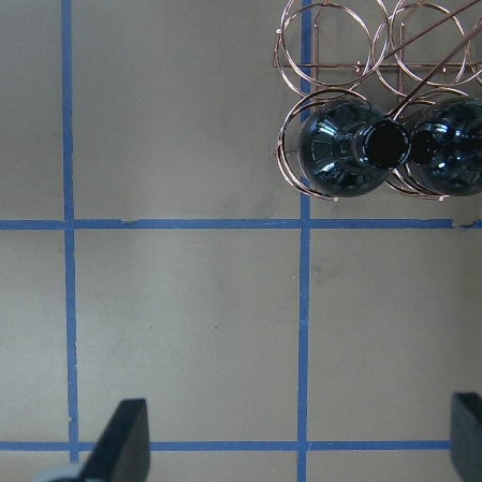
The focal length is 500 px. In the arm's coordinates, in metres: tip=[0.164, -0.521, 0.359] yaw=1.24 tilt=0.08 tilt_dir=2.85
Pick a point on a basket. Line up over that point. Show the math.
Basket: at (345, 67)
Going straight down, the gripper lands at: (273, 274)
Offset right in the picture ≈ 0.076 m
Offset up in the picture ≈ 0.213 m
Picture right, in the arm's axes = (cos(yaw), sin(yaw)) = (cos(1.24), sin(1.24)) = (0.325, 0.946)
Picture up, in the arm's axes = (-sin(yaw), cos(yaw)) = (-0.946, 0.325)
Move = offset right × picture right + offset up × picture up = 0.076 × (0.325, 0.946) + 0.213 × (-0.946, 0.325) = (-0.177, 0.141) m
New position = tip + move = (0.164, -0.521) + (-0.177, 0.141) = (-0.013, -0.380) m
Distance to move = √((-0.177)² + 0.141²) = 0.226 m
Lined up before the move (within 0.02 m)? 0.226 ≥ 0.02, so no
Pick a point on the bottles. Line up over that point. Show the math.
Bottles: at (342, 148)
Going straight down, the gripper lands at: (273, 274)
Offset right in the picture ≈ 0.040 m
Offset up in the picture ≈ 0.104 m
Picture right, in the arm's axes = (cos(yaw), sin(yaw)) = (cos(1.24), sin(1.24)) = (0.325, 0.946)
Picture up, in the arm's axes = (-sin(yaw), cos(yaw)) = (-0.946, 0.325)
Move = offset right × picture right + offset up × picture up = 0.040 × (0.325, 0.946) + 0.104 × (-0.946, 0.325) = (-0.085, 0.072) m
New position = tip + move = (0.164, -0.521) + (-0.085, 0.072) = (0.079, -0.449) m
Distance to move = √((-0.085)² + 0.072²) = 0.111 m
Lined up before the move (within 0.02 m)? 0.111 ≥ 0.02, so no
